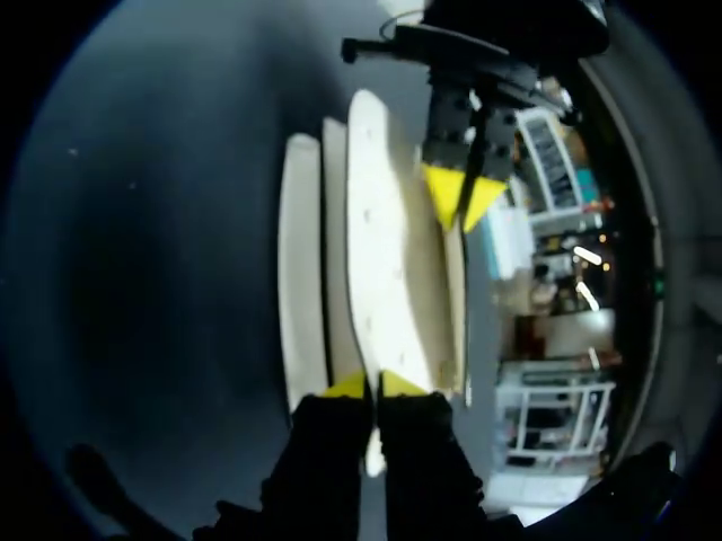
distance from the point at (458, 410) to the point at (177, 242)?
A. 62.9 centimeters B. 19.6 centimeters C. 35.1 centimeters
C. 35.1 centimeters
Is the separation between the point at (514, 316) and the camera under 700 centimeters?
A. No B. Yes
B. Yes
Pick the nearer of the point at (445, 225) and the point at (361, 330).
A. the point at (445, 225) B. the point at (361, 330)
B. the point at (361, 330)
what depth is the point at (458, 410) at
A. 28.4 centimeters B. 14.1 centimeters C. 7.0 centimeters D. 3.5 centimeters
A. 28.4 centimeters
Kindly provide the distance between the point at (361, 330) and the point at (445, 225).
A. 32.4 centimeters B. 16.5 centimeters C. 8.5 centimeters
C. 8.5 centimeters
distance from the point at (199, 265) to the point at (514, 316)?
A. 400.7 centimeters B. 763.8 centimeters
A. 400.7 centimeters
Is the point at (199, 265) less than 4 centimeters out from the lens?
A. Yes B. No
B. No
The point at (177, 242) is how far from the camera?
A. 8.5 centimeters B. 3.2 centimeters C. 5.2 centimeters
A. 8.5 centimeters
